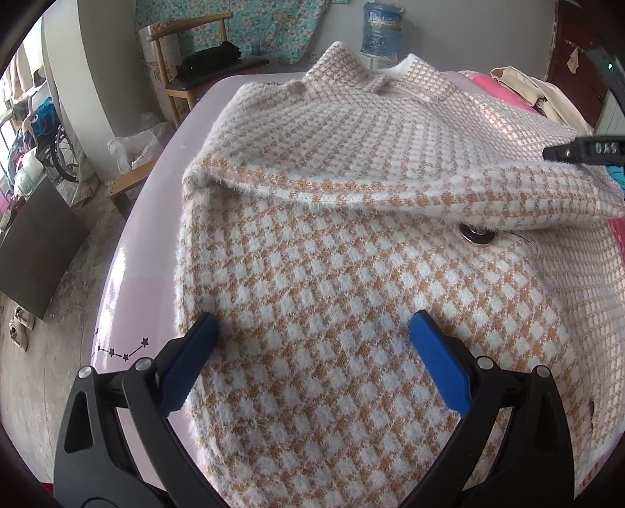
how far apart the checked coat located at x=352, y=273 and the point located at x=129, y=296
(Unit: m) 0.131 m
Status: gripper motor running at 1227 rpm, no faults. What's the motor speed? 1227 rpm.
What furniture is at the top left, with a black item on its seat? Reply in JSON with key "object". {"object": "wooden chair"}
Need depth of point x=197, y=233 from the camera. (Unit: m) 0.119 m
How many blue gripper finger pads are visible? Two.
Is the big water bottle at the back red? No, it's blue.
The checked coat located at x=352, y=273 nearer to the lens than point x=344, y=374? nope
